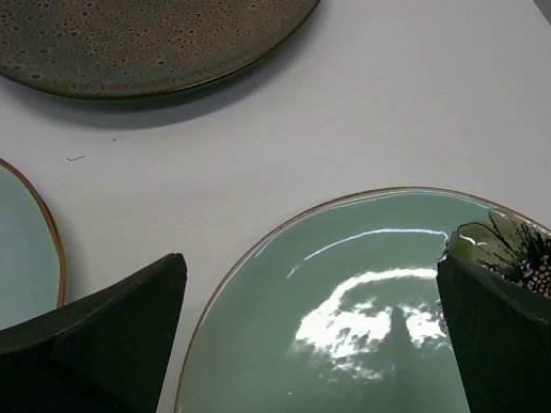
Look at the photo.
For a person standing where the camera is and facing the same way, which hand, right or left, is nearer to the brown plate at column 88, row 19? Left.
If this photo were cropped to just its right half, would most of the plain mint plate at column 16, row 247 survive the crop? No.
